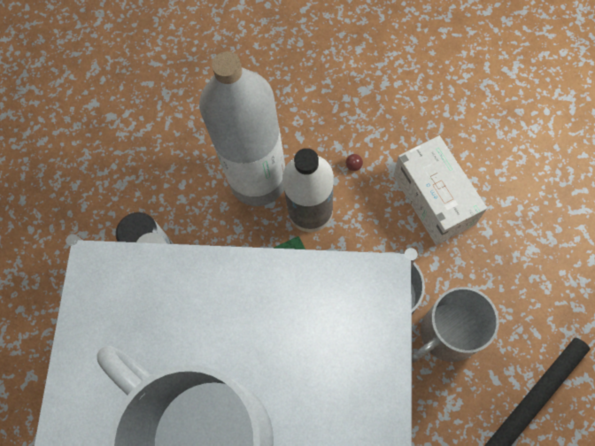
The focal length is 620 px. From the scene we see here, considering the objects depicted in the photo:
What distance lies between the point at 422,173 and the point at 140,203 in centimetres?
42.2

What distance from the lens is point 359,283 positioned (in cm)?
38.9

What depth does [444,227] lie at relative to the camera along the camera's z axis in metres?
0.831

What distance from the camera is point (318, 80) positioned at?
996 mm

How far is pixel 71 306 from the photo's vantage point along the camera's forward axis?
1.290ft

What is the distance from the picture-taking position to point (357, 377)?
1.216ft

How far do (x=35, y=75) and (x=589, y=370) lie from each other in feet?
3.128

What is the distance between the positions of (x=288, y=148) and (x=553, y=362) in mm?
487

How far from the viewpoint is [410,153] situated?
2.847ft

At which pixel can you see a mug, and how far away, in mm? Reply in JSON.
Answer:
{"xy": [458, 326], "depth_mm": 856}

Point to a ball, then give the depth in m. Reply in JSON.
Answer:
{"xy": [354, 162], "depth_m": 0.920}

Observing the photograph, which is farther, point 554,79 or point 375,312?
point 554,79

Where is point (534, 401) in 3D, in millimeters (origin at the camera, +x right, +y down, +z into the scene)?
(306, 231, 799)

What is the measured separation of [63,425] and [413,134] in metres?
0.716

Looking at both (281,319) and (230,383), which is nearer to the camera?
(230,383)

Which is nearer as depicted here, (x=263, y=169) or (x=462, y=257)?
(x=263, y=169)

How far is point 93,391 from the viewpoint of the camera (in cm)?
37.6

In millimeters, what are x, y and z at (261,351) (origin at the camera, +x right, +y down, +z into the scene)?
(-22, 78, 378)

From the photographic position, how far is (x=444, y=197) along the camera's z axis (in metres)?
0.844

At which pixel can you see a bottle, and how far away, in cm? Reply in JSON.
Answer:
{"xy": [308, 190], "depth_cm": 78.1}
